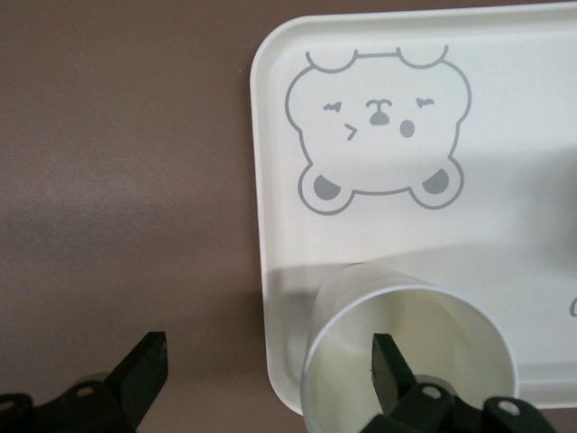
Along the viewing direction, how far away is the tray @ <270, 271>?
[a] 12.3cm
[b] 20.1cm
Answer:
[b]
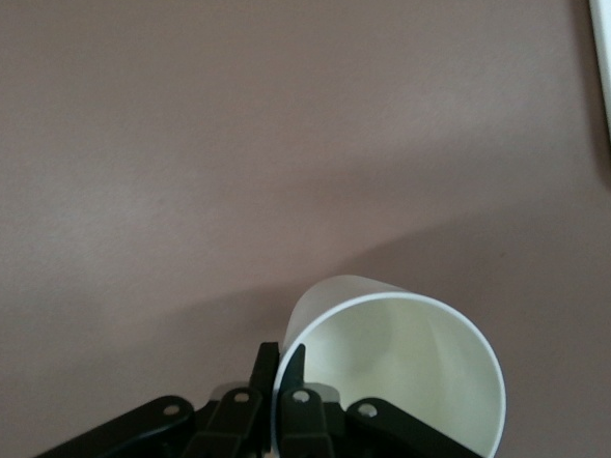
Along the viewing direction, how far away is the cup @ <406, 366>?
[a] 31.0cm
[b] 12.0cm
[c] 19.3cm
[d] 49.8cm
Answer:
[c]
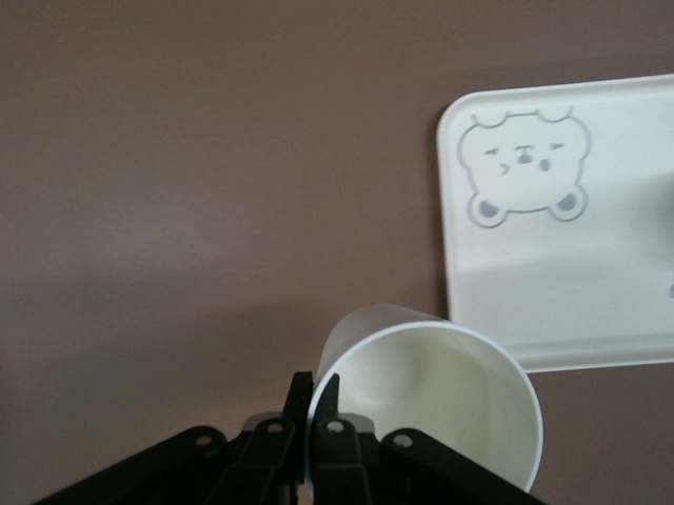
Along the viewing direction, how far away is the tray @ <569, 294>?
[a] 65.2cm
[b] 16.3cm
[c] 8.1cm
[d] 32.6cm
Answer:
[d]
